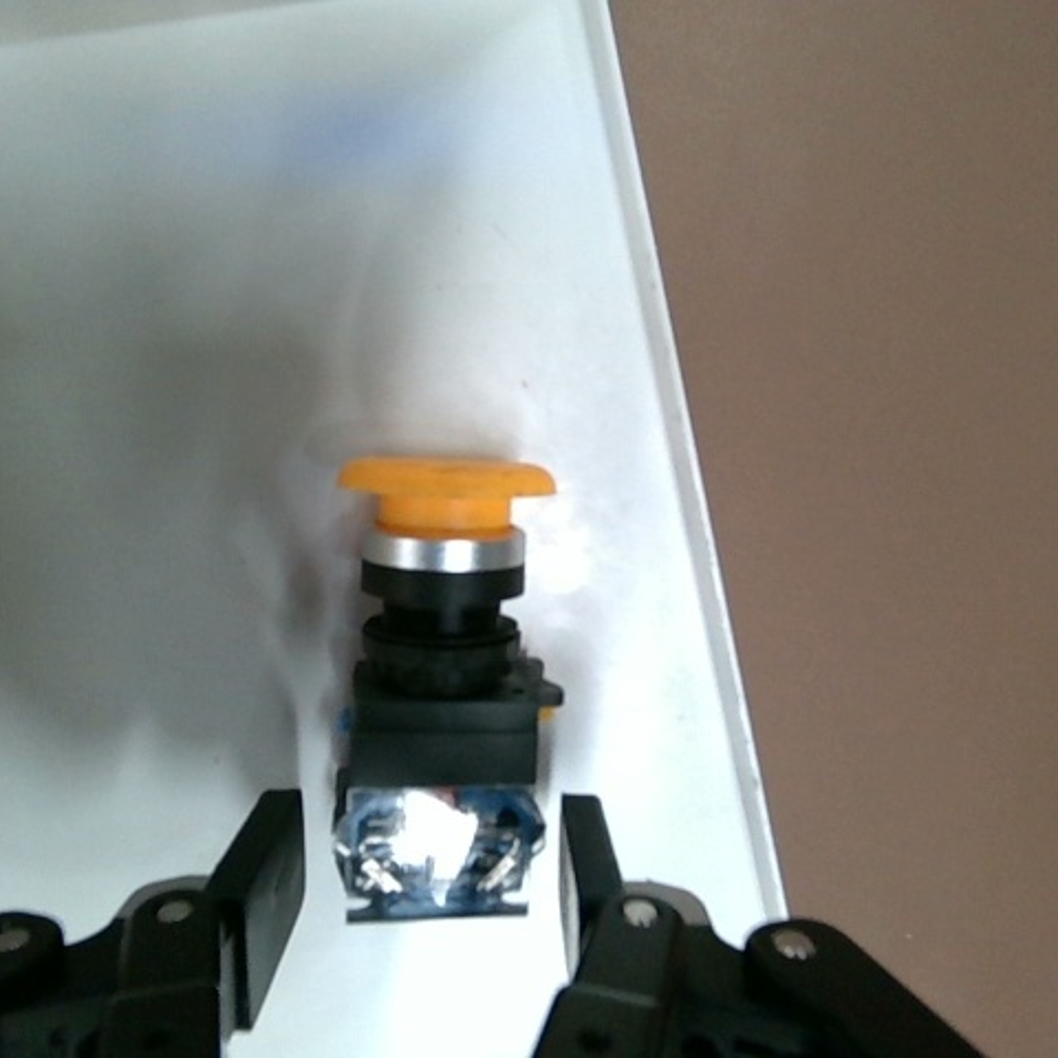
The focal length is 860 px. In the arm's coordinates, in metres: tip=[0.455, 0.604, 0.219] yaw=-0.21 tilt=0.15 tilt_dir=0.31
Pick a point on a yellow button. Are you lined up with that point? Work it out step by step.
Yellow button: pixel (441, 662)
Spot straight below the gripper: (436, 842)
Error right in the image ~ 0.000 m
Error up in the image ~ 0.037 m
Image right, in the arm's axes = (cos(yaw), sin(yaw)) = (cos(-0.21), sin(-0.21)) = (0.978, -0.208)
Image up, in the arm's axes = (-sin(yaw), cos(yaw)) = (0.208, 0.978)
Move = error right * image right + error up * image up = 0.000 * (0.978, -0.208) + 0.037 * (0.208, 0.978) = (0.008, 0.036) m
Target = tip + move = (0.455, 0.604) + (0.008, 0.036) = (0.463, 0.640) m
Length of the move = sqrt(0.008**2 + 0.036**2) = 0.037 m
Lined up (within 0.02 m)? 0.037 >= 0.02, so no
